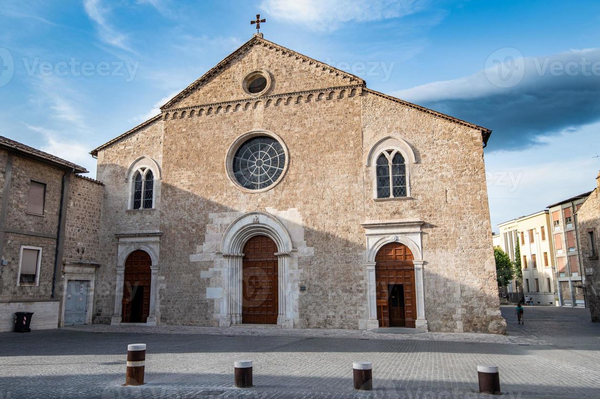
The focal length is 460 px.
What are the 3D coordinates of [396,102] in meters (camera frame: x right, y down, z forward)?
(4.03, -4.08, 19.51)

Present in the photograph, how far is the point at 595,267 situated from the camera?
24137mm

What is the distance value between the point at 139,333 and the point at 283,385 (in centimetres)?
1140

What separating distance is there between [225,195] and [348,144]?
19.5 feet

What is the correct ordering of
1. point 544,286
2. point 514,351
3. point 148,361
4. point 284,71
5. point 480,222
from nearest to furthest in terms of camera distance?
point 148,361 < point 514,351 < point 480,222 < point 284,71 < point 544,286

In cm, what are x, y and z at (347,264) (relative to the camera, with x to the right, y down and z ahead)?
(190, 262, 1877)

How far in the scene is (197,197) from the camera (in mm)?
21139

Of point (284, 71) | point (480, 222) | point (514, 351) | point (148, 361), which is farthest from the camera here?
point (284, 71)

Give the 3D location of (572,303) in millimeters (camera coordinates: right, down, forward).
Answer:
(24980, 9539, 43661)

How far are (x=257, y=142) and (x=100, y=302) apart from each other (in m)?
10.4

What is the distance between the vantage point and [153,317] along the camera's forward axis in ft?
66.9

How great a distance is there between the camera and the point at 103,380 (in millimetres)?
8239

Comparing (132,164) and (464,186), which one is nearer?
(464,186)

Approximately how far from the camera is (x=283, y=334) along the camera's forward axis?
56.0 ft

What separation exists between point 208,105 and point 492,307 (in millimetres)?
14872

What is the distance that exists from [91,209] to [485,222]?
56.7 feet

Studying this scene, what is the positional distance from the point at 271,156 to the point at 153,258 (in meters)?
7.10

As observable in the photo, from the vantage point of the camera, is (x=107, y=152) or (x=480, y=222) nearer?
(x=480, y=222)

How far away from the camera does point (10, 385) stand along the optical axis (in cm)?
773

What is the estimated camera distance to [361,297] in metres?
18.5

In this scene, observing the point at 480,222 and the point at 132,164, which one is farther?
the point at 132,164

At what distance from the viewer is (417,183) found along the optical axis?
18.8 metres

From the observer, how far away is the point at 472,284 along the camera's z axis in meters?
17.5
